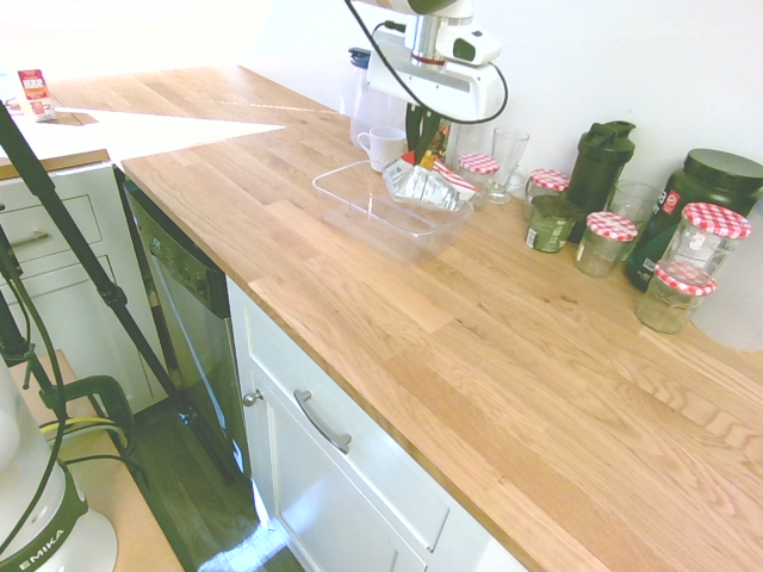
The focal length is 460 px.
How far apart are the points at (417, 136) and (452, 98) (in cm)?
9.3
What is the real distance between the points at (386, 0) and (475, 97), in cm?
17.0
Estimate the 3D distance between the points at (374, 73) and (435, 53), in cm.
12.2
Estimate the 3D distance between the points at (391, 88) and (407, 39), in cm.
8.2
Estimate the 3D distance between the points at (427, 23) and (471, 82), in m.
0.092
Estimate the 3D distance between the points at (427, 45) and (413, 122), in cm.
12.1
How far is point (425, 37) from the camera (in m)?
0.595
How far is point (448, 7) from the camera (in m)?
0.569
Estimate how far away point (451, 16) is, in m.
0.576
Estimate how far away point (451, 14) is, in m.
0.575
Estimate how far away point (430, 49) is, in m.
0.601
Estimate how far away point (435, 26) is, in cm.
58.3
